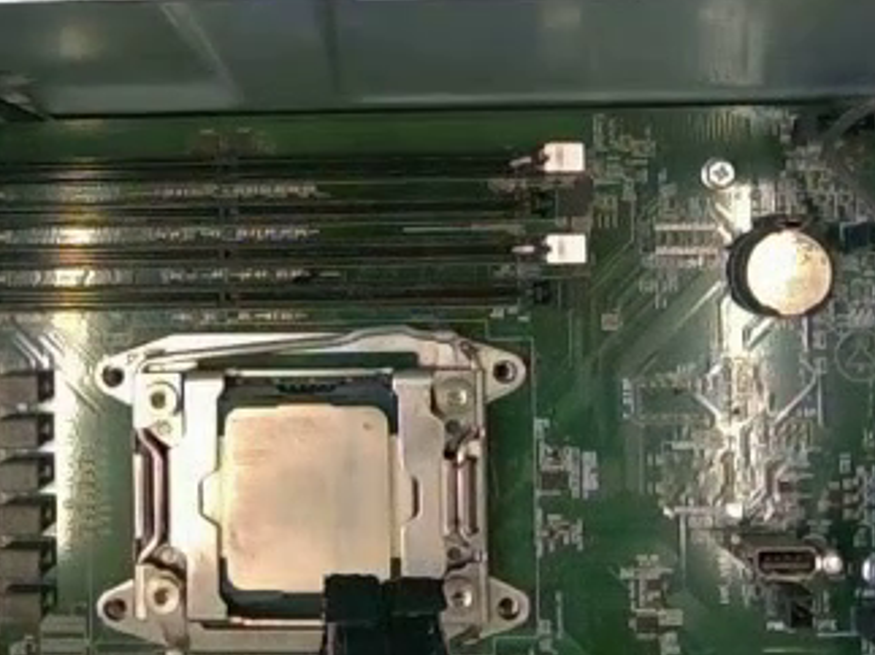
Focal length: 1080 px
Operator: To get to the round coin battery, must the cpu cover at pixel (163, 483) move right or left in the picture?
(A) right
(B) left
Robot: (A)
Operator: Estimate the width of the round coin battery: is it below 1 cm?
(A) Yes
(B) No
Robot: (B)
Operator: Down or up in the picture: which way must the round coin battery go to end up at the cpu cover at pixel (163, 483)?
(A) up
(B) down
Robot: (B)
